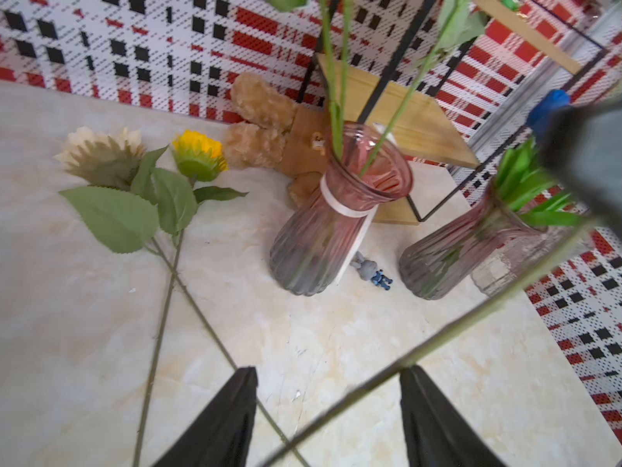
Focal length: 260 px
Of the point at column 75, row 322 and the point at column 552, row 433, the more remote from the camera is the point at column 552, row 433.
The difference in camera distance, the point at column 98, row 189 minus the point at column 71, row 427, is 67 millimeters.
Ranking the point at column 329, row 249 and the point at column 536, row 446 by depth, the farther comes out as the point at column 536, row 446.
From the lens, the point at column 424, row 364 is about 401 millimeters away.
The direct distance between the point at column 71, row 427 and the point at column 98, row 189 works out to 214 millimeters.
